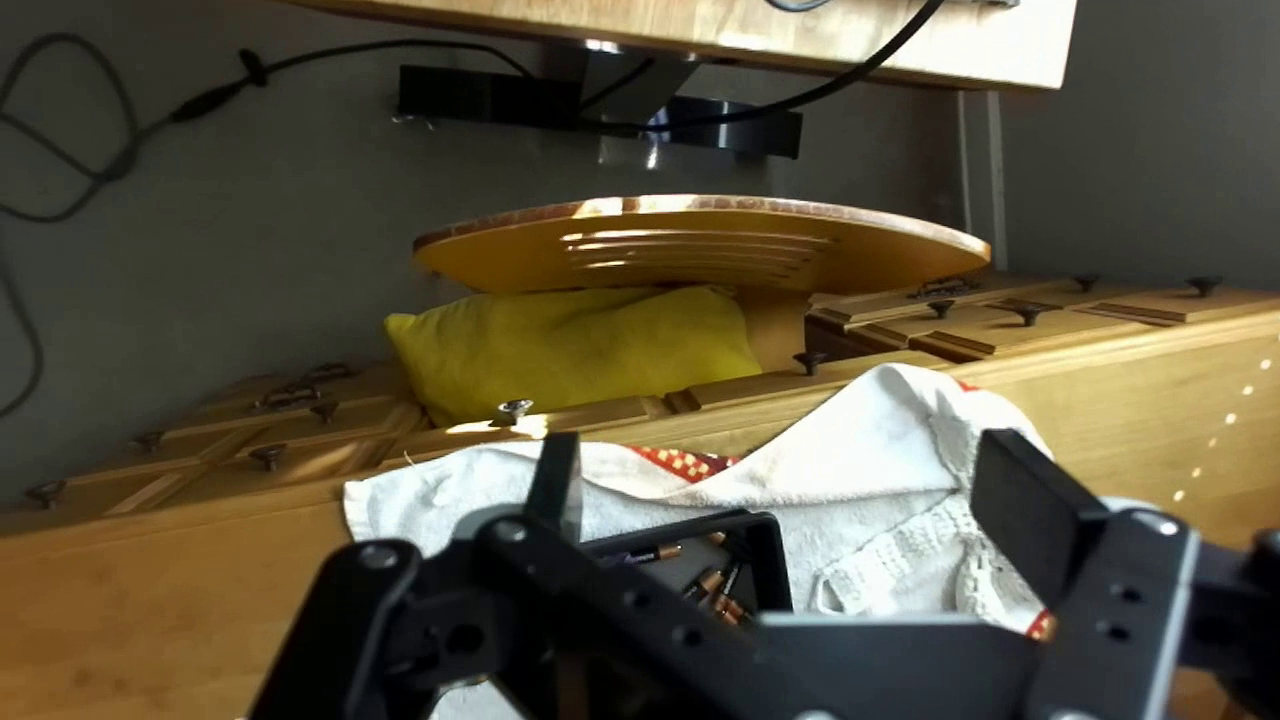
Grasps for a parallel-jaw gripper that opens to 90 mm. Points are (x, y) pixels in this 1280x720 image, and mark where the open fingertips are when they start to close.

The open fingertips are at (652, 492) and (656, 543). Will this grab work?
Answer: No

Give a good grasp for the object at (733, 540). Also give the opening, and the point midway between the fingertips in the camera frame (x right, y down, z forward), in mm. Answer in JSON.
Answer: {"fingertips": [[704, 544], [737, 482]], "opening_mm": 54, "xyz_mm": [59, 112, 553]}

